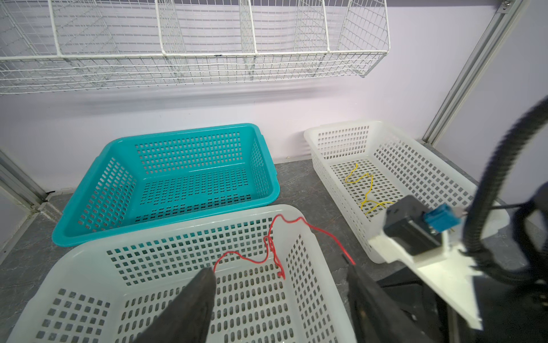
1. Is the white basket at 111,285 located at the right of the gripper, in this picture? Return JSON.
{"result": false}
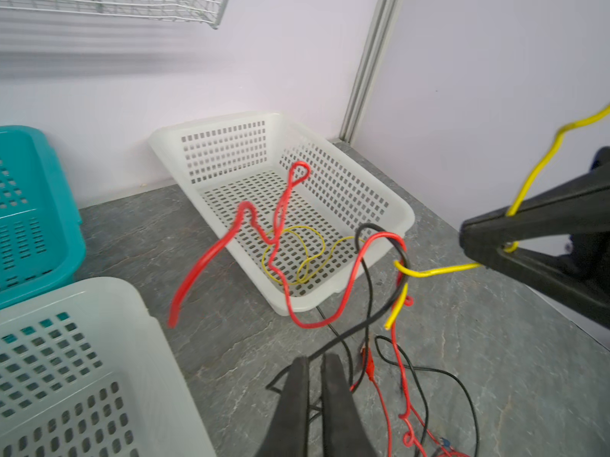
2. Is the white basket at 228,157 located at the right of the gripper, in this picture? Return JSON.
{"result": false}
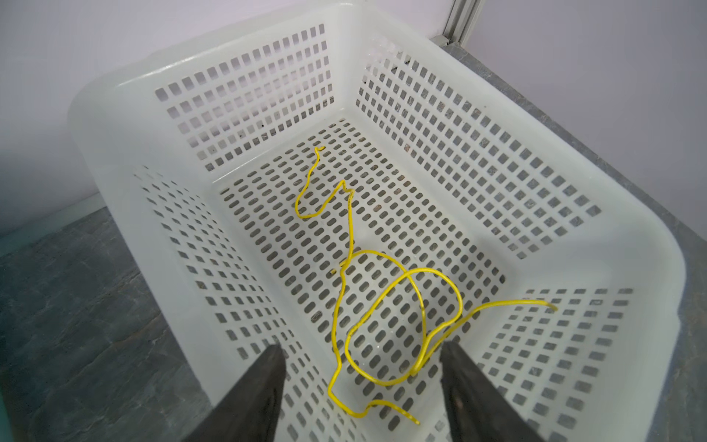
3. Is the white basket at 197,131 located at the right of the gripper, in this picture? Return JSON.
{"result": false}
